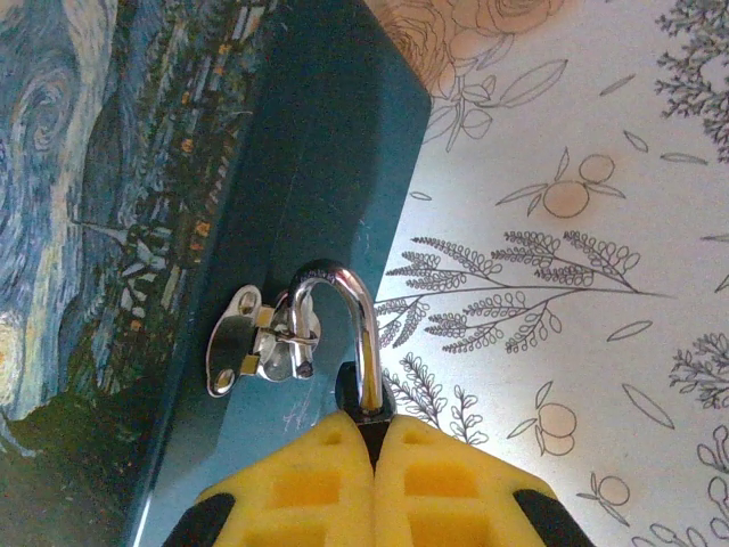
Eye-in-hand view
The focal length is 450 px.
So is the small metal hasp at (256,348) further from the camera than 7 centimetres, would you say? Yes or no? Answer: yes
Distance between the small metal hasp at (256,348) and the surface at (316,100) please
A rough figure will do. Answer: Going straight from the small metal hasp at (256,348) to the surface at (316,100) covers 5 centimetres.
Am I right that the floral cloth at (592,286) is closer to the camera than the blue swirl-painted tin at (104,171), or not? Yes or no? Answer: no
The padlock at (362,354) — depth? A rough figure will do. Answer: The padlock at (362,354) appears at a camera distance of 9 centimetres.
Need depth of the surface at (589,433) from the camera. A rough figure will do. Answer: The scene depth at the surface at (589,433) is 11 centimetres.
